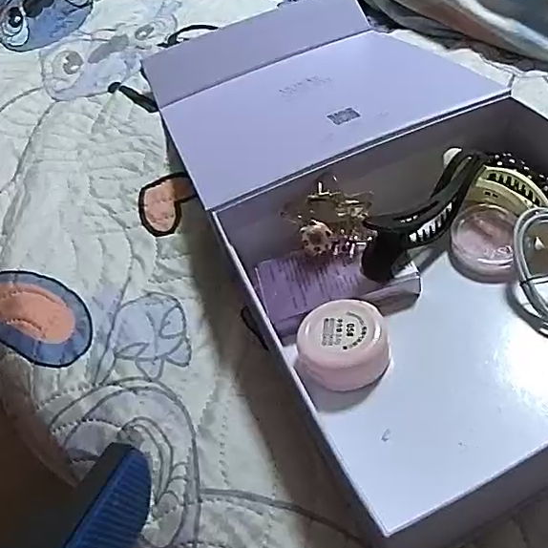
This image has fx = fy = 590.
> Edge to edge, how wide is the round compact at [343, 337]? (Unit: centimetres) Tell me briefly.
In reality, the round compact at [343, 337] is 5 centimetres wide.
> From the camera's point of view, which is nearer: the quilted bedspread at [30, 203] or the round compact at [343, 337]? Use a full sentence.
Out of the quilted bedspread at [30, 203] and the round compact at [343, 337], closest to the camera is the round compact.
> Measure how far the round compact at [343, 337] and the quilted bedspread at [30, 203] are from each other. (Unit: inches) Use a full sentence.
Taking depth into account, the round compact at [343, 337] and the quilted bedspread at [30, 203] are 11 inches apart.
